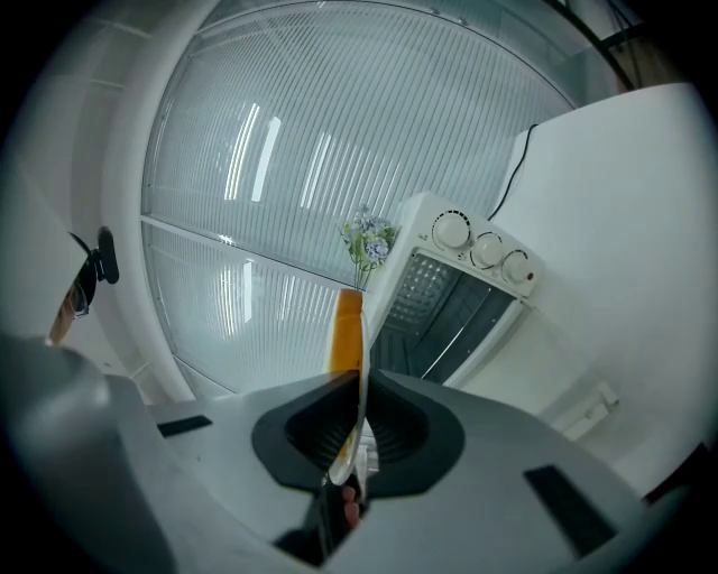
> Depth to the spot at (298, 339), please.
Approximately 673 millimetres.
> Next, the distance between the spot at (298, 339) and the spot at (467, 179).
Approximately 829 millimetres.
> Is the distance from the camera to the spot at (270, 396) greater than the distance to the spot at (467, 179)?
No.
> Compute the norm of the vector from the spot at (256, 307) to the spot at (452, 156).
Approximately 869 millimetres.
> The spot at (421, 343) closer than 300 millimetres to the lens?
No.
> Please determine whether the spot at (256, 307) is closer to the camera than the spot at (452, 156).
No.
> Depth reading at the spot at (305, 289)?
Approximately 579 millimetres.
